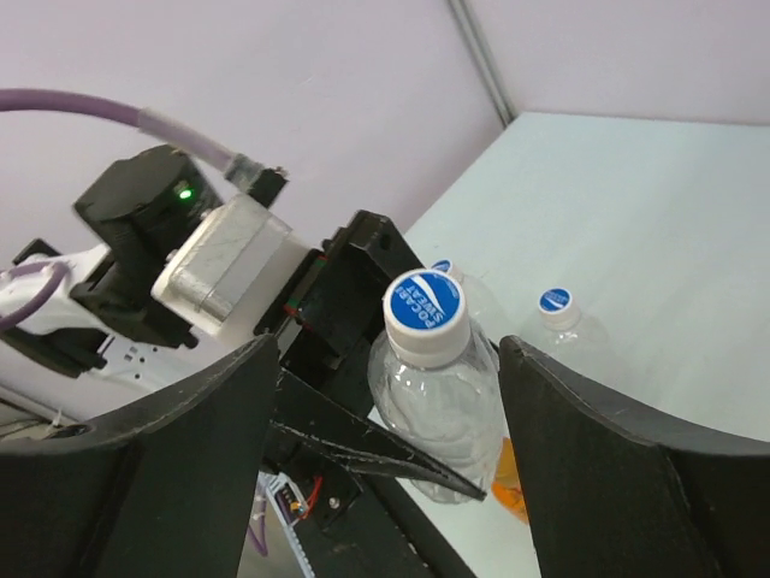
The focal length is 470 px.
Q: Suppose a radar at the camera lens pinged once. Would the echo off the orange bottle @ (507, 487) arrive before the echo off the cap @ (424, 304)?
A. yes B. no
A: B.
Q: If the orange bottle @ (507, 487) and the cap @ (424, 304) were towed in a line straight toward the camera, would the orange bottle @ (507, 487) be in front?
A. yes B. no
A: B.
